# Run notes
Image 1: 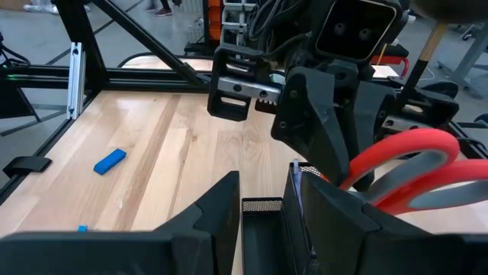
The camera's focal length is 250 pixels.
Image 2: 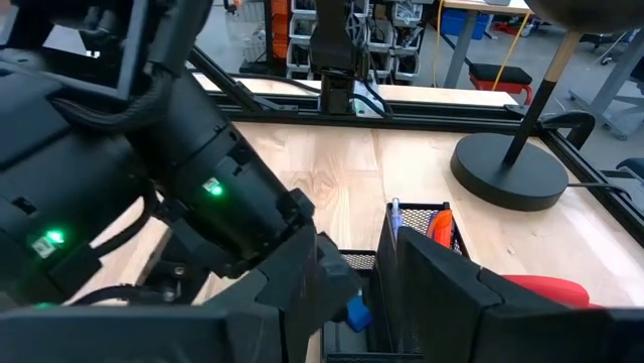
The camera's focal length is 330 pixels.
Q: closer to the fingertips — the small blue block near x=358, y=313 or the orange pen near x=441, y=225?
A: orange pen
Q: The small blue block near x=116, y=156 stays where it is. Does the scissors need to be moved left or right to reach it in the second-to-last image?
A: left
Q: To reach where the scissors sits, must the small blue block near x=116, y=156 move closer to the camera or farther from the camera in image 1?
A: closer
